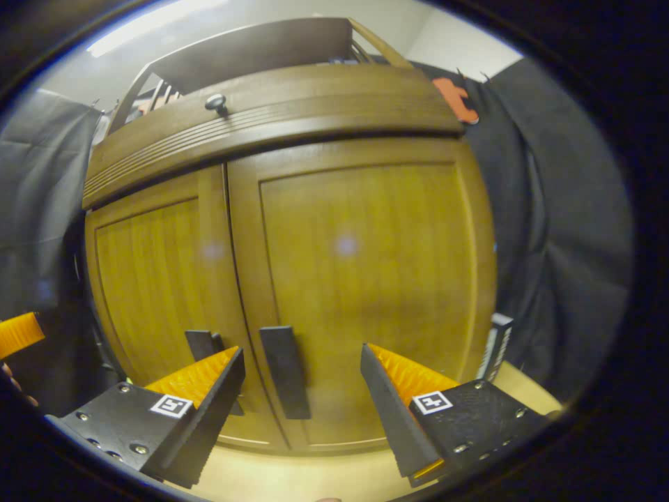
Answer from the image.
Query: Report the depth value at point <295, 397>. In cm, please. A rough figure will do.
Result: Somewhere near 22 cm.
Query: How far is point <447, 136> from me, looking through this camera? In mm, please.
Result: Maybe 216 mm.
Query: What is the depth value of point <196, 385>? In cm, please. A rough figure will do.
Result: Approximately 8 cm.
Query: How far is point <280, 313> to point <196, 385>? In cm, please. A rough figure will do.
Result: 14 cm
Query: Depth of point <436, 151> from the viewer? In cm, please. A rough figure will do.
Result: The depth is 22 cm.
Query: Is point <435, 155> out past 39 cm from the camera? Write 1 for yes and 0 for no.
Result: 0
